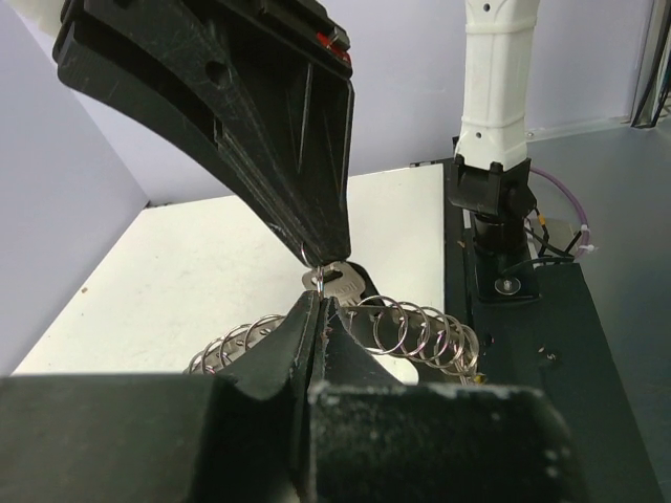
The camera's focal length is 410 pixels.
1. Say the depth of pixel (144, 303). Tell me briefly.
Pixel (144, 303) has a depth from the camera of 71.3 centimeters.
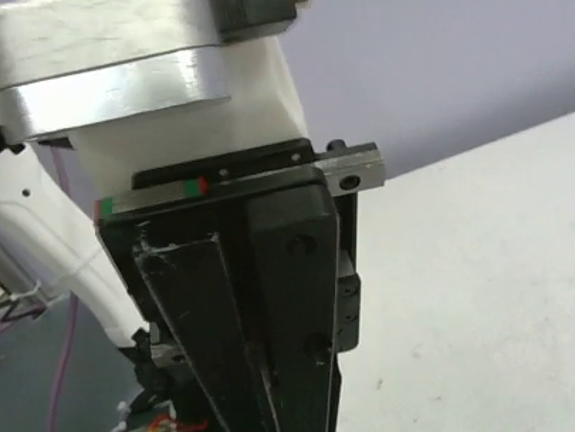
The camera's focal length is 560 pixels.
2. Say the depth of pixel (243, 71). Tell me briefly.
Pixel (243, 71) has a depth from the camera of 13.1 centimeters.
